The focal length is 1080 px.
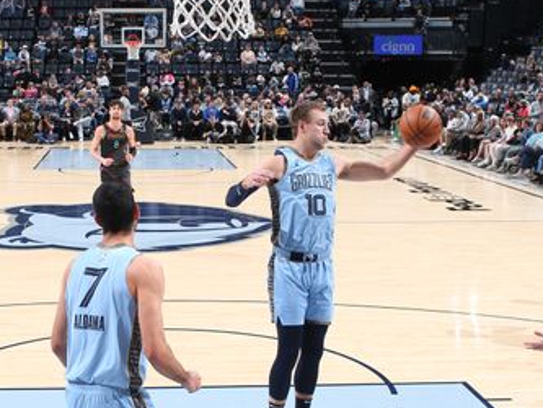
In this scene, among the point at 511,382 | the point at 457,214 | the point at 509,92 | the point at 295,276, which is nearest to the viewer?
the point at 295,276

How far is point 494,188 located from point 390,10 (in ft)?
53.8

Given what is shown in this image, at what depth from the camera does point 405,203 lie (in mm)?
16886

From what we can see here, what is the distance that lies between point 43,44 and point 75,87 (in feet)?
8.57

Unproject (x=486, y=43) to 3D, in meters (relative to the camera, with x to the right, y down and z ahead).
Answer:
(6.66, -4.98, 34.72)

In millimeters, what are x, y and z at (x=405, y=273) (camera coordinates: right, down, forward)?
(1337, 703, 11006)

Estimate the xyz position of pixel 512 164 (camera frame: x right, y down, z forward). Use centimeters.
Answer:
(462, -75, 2137)

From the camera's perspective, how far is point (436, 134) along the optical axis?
5870mm

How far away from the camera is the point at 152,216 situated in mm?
14626

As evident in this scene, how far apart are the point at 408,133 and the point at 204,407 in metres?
2.09

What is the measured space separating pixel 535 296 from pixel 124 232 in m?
6.89

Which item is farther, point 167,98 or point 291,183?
point 167,98

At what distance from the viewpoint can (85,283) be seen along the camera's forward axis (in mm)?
3700

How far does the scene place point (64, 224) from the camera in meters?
13.9

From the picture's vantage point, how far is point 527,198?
57.8ft

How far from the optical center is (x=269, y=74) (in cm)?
3205

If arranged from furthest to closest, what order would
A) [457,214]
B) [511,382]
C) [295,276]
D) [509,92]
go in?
1. [509,92]
2. [457,214]
3. [511,382]
4. [295,276]

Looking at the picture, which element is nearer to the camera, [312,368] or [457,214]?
[312,368]

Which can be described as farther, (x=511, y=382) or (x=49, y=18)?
(x=49, y=18)

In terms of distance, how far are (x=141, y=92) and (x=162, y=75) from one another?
3.39 ft

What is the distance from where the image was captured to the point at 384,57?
120ft

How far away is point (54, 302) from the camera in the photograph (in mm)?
9183

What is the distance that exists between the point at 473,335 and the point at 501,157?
46.1 feet
